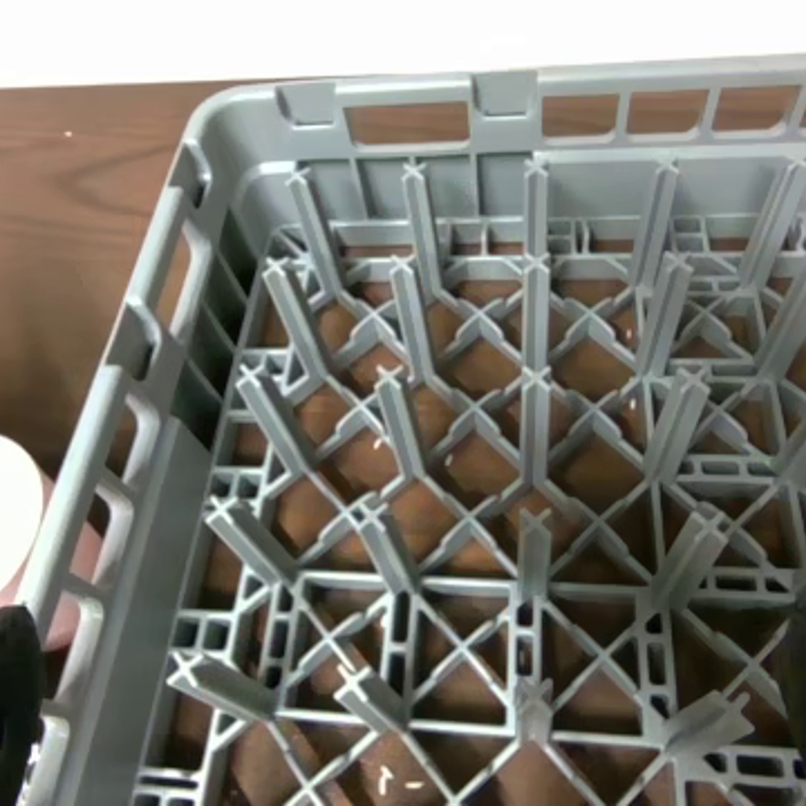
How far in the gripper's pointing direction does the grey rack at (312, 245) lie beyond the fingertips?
Approx. 297 millimeters
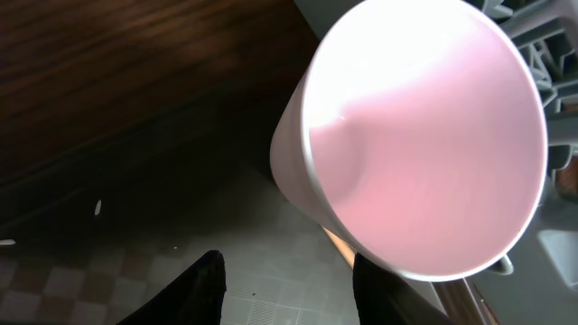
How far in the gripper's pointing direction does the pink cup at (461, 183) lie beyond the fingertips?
Approx. 13 millimeters
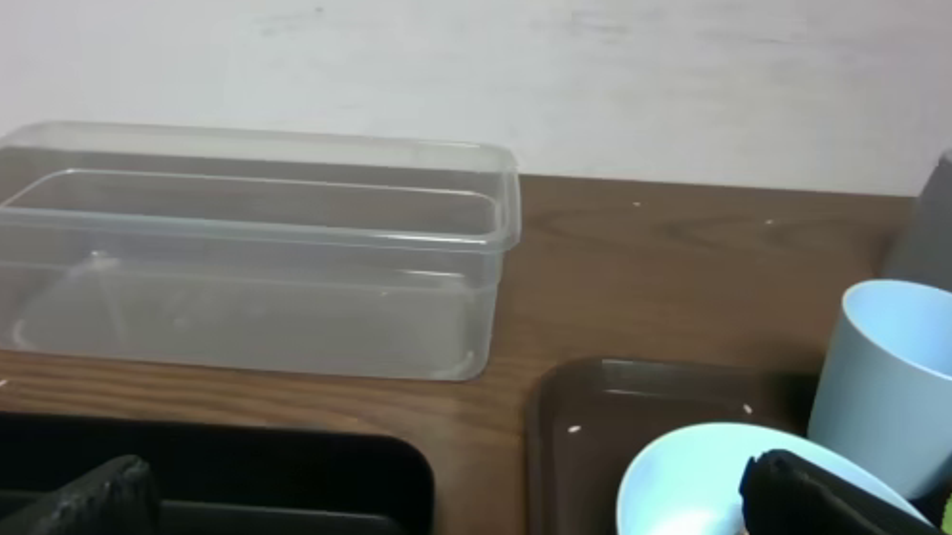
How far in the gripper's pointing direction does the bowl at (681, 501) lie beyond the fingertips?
Approx. 127 millimeters
